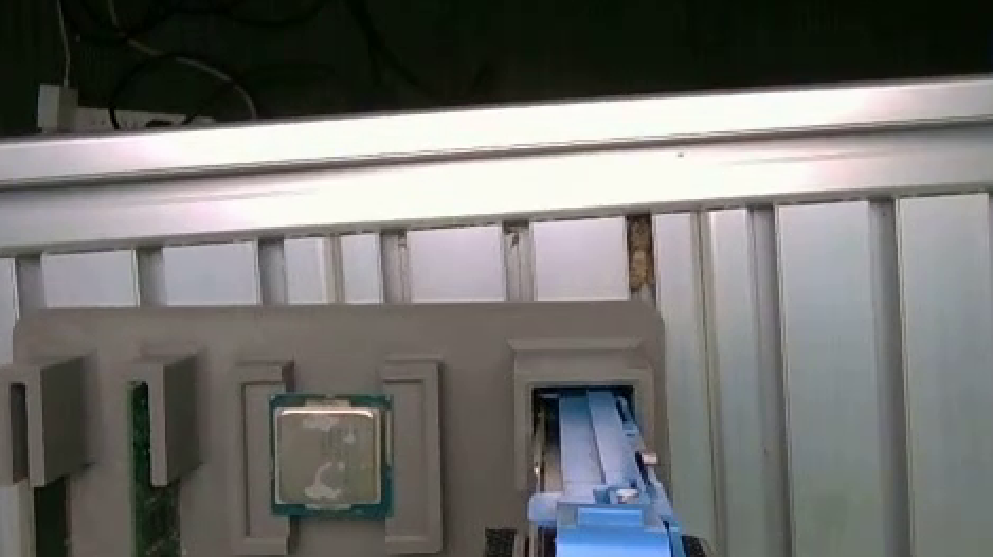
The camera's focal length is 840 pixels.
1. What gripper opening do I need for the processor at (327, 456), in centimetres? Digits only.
3.5
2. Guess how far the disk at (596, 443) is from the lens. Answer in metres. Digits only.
0.186
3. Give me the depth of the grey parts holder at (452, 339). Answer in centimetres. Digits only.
26.5
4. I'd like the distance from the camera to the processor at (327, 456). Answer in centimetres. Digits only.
25.3
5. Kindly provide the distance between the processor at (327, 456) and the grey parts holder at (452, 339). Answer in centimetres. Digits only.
5.1
